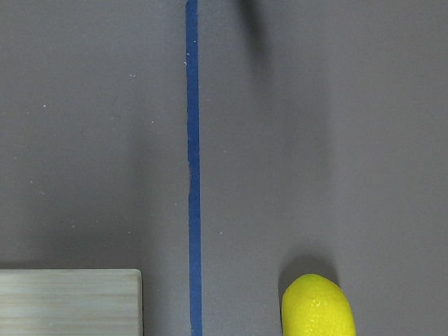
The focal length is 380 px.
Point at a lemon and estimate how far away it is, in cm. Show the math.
Location: (318, 327)
Endpoints: (282, 326), (354, 326)
Size in the image = 354 - 282 = 72 px
Physical size ≈ 5.3 cm
Depth = focal length · physical size / size in the image = 380 · 5.3 / 72 = 28.0 cm
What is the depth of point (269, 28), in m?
0.319
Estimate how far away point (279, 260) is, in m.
0.322
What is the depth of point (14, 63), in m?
0.318
